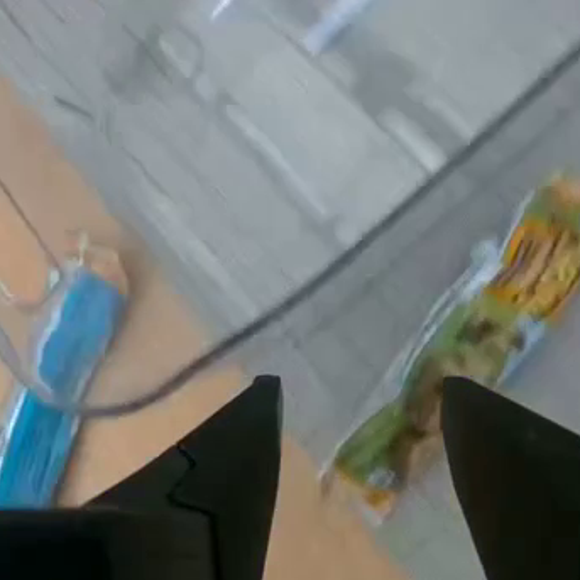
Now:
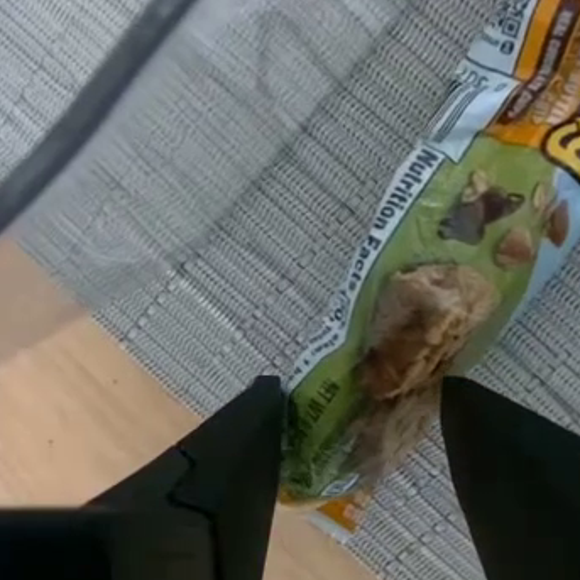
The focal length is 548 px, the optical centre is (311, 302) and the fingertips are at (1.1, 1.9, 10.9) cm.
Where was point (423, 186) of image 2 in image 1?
[450, 313]
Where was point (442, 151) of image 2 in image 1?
[460, 296]
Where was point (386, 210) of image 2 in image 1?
[429, 323]
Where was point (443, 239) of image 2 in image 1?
[459, 341]
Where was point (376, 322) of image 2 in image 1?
[421, 384]
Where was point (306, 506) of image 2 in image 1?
[353, 493]
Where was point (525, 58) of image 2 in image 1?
[507, 254]
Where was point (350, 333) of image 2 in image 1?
[403, 390]
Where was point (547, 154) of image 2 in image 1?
[517, 303]
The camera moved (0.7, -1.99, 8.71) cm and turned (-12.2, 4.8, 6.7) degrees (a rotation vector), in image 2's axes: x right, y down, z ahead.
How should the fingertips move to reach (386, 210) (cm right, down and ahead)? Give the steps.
Match in image 1: (429, 323)
Lens distortion: small, but the shift is too small to rely on once the turn is undone
Estimated depth: about 9.8 cm
Right of the camera = (x - centre x) * depth / focal length = (386 - 311) * 9.8 / 548 = 1.3 cm
Down from the camera = (y - centre y) * depth / focal length = (210 - 302) * 9.8 / 548 = -1.6 cm
From the fingertips = (right, down, depth) - fingertips = (1.3, -1.6, 9.8) - (1.1, 1.9, 10.9) = (0.2, -3.5, -1.1) cm
Between the fingers? no
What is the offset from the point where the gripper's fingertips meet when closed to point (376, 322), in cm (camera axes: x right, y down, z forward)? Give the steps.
Match in image 1: (421, 384)
Lens distortion: small
Corrected for the turn = (421, 384) rotated by (12.2, -4.8, -6.7) degrees = (375, 256)
Shift in y = 256 - 322 = -66 px
Pixels from centre = 256 - 302 = -46 px
Depth = (focal length * move down - pixels from centre * move ahead) / shift = (548 * (-1.99) - (-46) * 8.71) / (-66) = (-1090.52 - (-400.66)) / (-66) = -689.86 / (-66) = 10.5 cm
Right of the camera = (x - centre x) * depth / focal length = (376 - 311) * 10.5 / 548 = 1.2 cm
Down from the camera = (y - centre y) * depth / focal length = (322 - 302) * 10.5 / 548 = 0.4 cm
From the fingertips = (right, down, depth) - fingertips = (1.2, 0.4, 10.5) - (1.1, 1.9, 10.9) = (0.1, -1.5, -0.4) cm
Between the fingers? maybe
